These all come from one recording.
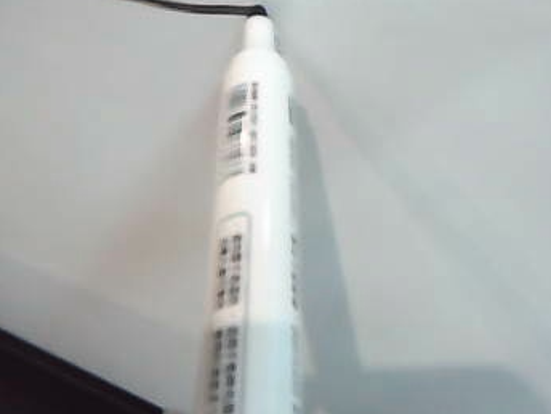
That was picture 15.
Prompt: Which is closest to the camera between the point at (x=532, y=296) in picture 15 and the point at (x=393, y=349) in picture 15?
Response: the point at (x=532, y=296) in picture 15

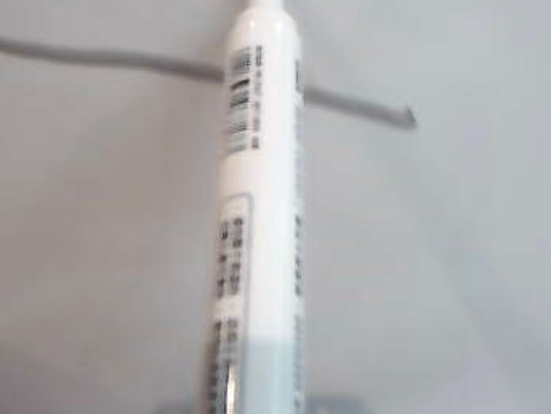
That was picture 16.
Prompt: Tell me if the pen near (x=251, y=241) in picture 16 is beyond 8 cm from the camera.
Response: yes

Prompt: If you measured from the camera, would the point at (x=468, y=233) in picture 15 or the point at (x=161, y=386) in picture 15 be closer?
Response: the point at (x=468, y=233) in picture 15

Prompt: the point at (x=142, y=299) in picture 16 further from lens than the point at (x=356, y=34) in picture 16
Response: yes

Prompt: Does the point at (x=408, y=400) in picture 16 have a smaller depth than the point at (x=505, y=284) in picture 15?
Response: no

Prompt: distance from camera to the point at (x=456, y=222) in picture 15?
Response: 17.7 cm

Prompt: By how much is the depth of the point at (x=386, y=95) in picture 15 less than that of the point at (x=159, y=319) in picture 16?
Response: 8.4 cm

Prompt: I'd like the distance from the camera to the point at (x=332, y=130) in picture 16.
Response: 18.1 cm

